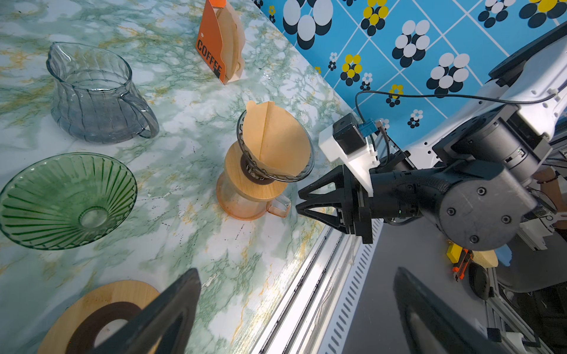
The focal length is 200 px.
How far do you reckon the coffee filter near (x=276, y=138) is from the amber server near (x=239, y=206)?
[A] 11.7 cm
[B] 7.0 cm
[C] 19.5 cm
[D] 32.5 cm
A
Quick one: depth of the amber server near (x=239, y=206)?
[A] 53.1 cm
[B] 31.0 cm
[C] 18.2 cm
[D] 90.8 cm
B
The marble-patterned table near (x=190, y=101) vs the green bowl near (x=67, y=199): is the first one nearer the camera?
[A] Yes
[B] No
B
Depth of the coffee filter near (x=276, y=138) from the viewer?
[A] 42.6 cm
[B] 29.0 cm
B
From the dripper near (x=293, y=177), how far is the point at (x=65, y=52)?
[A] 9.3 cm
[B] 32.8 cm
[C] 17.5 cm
B
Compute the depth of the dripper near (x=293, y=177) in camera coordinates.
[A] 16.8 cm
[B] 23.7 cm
B
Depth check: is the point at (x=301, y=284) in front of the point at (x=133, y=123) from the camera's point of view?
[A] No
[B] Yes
A
